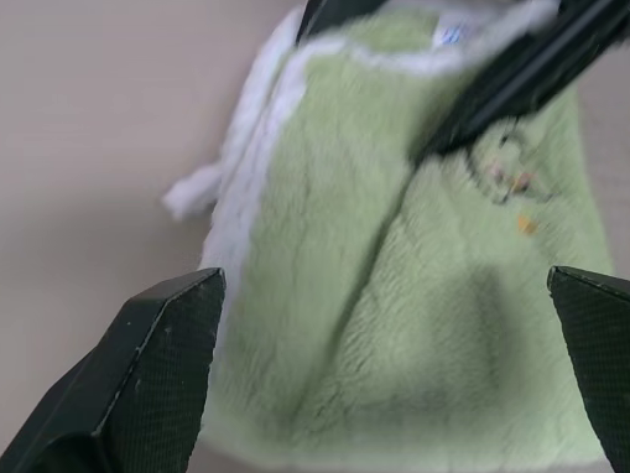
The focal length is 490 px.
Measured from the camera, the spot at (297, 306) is 4 in away.
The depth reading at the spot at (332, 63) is 6 in.
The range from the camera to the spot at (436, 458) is 4 in.
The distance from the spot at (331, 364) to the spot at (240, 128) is 3 in.
